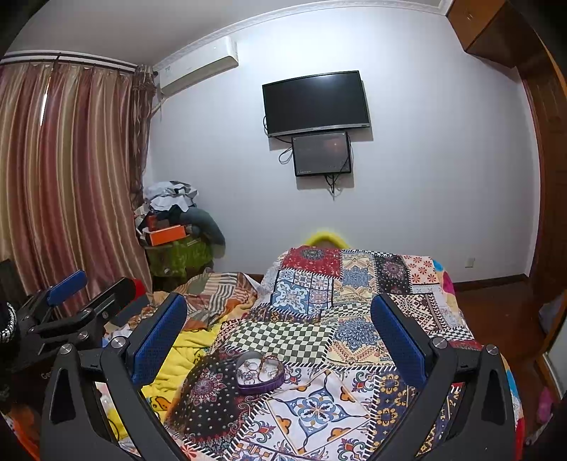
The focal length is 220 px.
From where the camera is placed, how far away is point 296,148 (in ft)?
4.736

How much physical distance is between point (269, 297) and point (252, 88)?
158.5 centimetres

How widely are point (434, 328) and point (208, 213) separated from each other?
1711 millimetres

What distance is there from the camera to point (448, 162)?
1164mm

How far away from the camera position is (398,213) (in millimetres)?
1406

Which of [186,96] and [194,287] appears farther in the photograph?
[186,96]

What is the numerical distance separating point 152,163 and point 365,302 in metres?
2.290

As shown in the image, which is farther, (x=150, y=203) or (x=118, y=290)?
(x=150, y=203)

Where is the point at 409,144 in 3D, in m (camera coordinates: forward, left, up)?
(1.242, -0.932, 0.634)

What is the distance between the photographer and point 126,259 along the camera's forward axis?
1.534m

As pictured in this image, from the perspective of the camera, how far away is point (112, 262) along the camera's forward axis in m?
1.447

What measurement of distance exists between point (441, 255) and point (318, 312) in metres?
1.335

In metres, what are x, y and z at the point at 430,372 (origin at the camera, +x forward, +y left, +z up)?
(0.056, -0.059, -0.053)

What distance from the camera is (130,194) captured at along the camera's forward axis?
1.739m

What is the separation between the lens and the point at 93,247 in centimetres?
130.6

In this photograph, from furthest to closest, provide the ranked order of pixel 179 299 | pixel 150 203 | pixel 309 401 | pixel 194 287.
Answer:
1. pixel 150 203
2. pixel 194 287
3. pixel 309 401
4. pixel 179 299

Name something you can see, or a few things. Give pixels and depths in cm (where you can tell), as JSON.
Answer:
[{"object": "purple heart-shaped box", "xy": [260, 372], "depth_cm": 37.8}, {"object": "dark wall television", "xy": [316, 103], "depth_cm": 131.4}, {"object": "patchwork quilt", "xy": [337, 319]}]

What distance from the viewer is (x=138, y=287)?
108.2 cm
